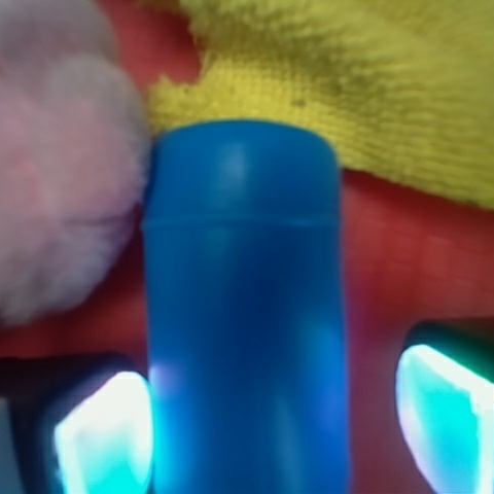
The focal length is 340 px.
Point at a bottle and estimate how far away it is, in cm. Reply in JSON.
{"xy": [248, 367], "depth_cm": 4.2}
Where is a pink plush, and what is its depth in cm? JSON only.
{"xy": [59, 143], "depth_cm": 4.2}
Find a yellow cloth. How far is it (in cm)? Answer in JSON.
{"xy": [435, 97], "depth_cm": 5.4}
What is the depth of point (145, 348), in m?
0.071
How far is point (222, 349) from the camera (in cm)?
4.2
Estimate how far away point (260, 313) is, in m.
0.042
